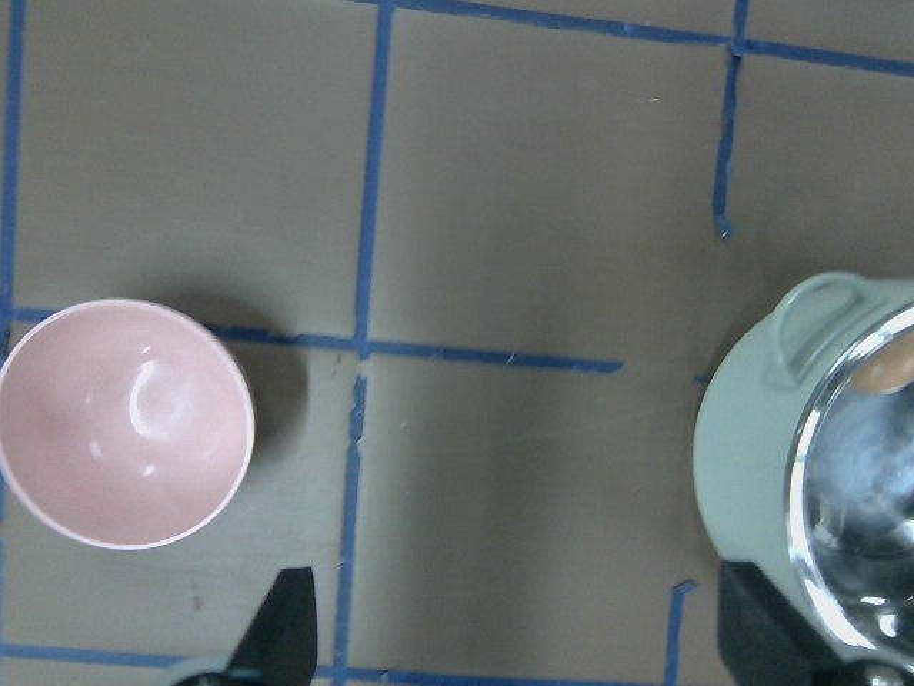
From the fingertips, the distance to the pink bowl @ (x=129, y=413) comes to 371 mm.
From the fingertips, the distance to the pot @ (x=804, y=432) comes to 255 mm.
